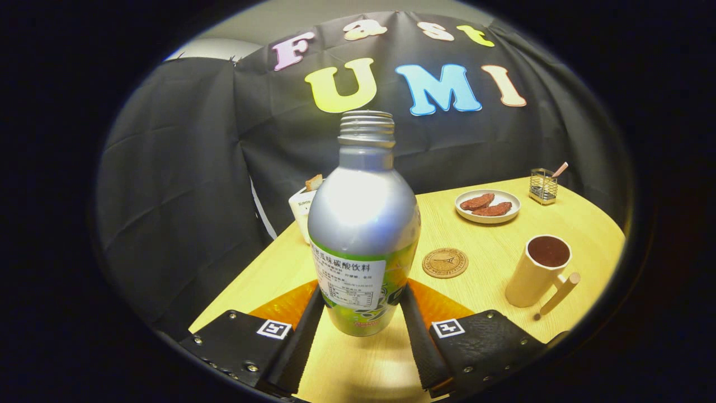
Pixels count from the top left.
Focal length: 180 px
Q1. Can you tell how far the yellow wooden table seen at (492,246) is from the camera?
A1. 0.297 m

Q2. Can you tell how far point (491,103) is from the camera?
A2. 0.528 m

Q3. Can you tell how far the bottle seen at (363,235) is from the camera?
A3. 0.076 m

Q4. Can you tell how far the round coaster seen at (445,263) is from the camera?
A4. 0.300 m

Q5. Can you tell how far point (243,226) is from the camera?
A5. 0.715 m

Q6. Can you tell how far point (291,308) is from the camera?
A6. 0.093 m

